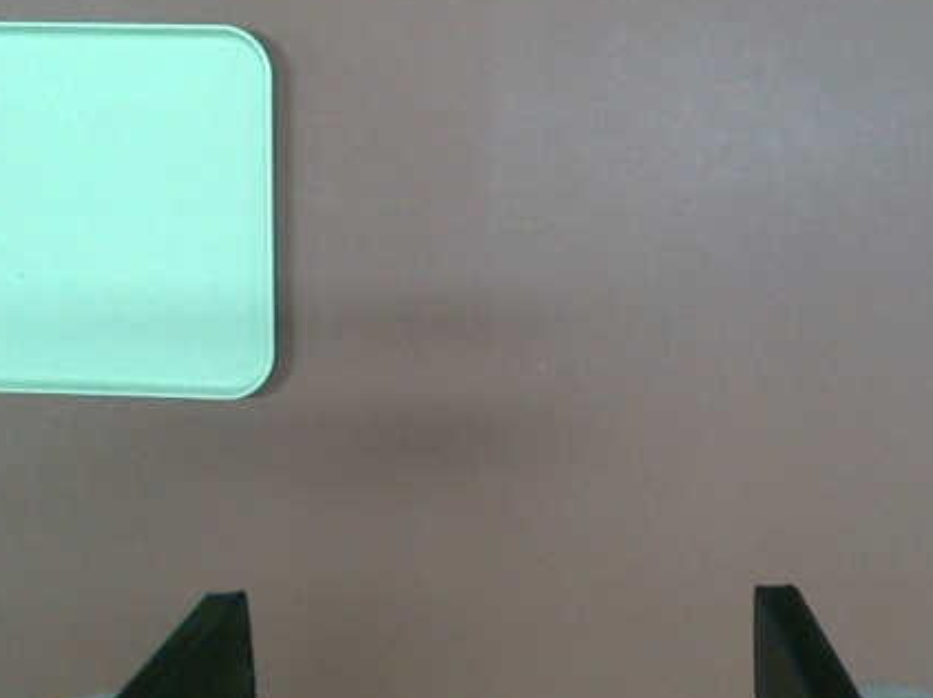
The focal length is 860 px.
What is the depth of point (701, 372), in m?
0.614
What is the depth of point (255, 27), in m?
0.600
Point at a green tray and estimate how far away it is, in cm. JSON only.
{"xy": [60, 219], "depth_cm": 61.8}
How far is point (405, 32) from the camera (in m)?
0.596
